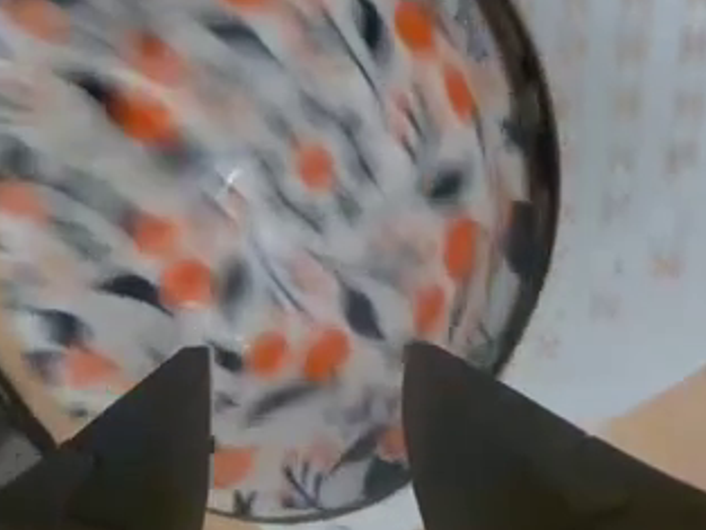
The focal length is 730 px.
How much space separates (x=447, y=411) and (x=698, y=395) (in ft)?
0.829

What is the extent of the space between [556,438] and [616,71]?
0.346ft

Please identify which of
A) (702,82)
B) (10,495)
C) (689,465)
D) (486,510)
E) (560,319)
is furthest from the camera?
(689,465)

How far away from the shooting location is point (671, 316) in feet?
0.558

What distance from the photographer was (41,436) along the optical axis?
0.454 metres

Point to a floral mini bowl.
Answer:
(251, 179)

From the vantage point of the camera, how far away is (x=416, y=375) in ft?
0.332

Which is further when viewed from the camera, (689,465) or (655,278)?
(689,465)

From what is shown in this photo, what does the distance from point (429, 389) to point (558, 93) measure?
0.308ft

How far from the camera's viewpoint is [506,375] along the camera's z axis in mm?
187

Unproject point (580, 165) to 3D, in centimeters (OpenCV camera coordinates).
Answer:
(4.9, -2.2, 16.7)

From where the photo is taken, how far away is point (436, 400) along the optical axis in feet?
0.306

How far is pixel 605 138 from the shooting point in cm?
16.4

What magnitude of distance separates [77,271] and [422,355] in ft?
0.292

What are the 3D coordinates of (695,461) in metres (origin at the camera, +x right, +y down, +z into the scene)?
(0.135, 0.078, 0.316)

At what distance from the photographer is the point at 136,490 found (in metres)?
0.061

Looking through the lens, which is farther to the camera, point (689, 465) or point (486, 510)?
point (689, 465)

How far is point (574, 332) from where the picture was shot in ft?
0.584
